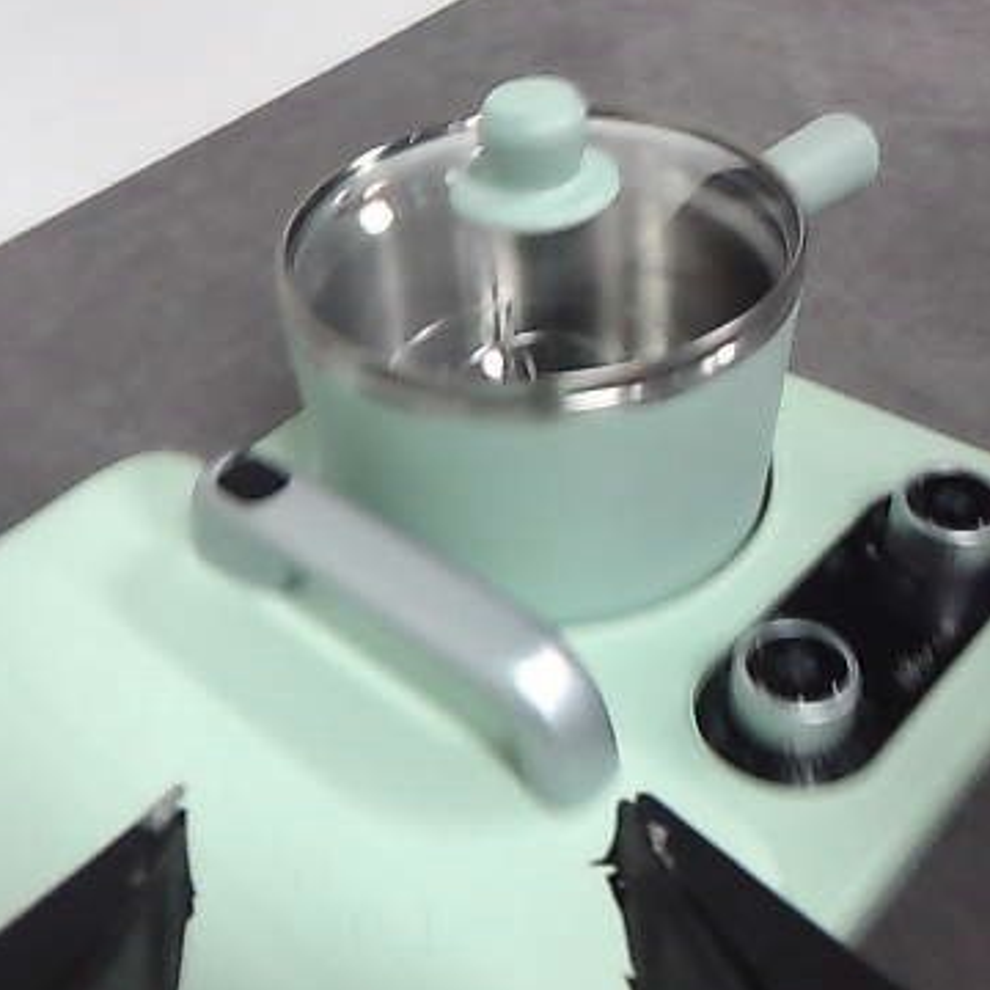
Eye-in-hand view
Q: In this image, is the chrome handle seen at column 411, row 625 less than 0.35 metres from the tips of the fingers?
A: Yes
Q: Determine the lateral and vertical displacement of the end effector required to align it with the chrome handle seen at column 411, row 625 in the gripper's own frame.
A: Right 0.001 metres; down 0.052 metres
